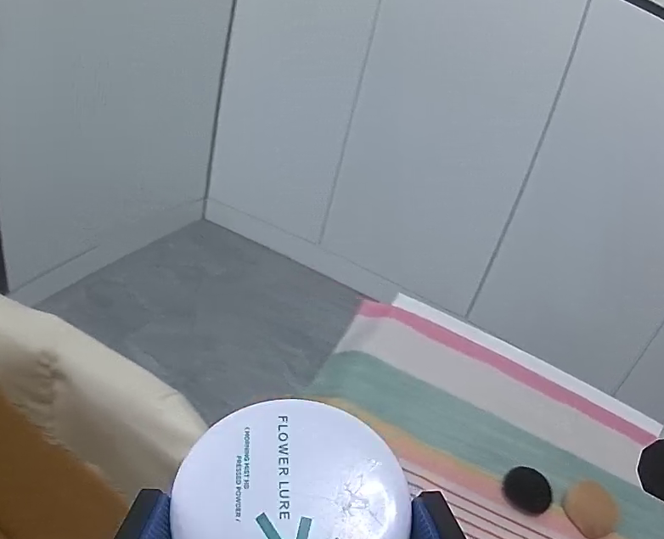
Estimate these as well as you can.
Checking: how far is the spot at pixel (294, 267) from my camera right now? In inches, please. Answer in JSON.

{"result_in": 62.0}

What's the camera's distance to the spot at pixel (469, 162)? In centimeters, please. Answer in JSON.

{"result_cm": 124.6}

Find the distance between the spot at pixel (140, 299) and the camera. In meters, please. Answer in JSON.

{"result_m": 1.283}

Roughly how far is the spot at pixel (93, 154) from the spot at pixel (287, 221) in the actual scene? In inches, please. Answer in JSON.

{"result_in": 24.2}

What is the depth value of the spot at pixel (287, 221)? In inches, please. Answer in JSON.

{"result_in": 61.8}

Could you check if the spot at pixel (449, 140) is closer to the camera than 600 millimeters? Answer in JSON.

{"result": false}

